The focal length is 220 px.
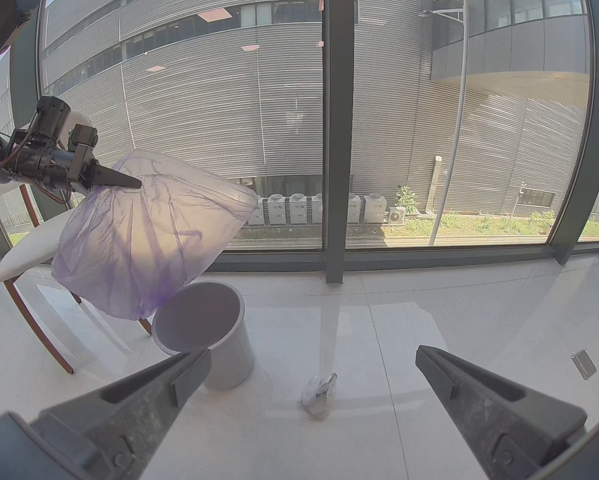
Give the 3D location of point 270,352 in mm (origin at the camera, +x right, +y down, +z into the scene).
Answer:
(-91, 341, 628)

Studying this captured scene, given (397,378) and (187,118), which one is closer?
(397,378)

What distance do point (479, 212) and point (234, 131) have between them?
3.750ft

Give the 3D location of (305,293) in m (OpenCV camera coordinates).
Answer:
(0.022, 0.206, 0.831)

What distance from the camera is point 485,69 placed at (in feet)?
1.77

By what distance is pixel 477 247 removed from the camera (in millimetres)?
930

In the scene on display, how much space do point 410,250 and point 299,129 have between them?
0.71 meters

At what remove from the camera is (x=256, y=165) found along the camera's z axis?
81.9 cm

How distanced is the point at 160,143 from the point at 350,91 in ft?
2.45

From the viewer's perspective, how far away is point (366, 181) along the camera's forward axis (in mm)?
834

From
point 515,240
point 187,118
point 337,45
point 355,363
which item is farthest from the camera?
point 515,240

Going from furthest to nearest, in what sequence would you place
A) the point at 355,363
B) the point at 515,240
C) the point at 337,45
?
the point at 515,240
the point at 355,363
the point at 337,45

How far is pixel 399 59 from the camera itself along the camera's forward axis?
59.0cm

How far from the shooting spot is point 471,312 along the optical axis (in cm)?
66.8

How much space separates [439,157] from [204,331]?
1.06 meters

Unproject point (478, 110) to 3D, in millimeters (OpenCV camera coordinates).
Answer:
(705, -525, 635)

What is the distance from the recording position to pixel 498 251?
2.920 feet

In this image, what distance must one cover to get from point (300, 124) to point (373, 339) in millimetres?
765

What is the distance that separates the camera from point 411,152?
76.1 cm

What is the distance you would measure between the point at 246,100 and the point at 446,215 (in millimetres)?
962

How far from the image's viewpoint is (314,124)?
2.380 ft

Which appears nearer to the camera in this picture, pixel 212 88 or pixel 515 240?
pixel 212 88

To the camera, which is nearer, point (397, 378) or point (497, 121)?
point (397, 378)
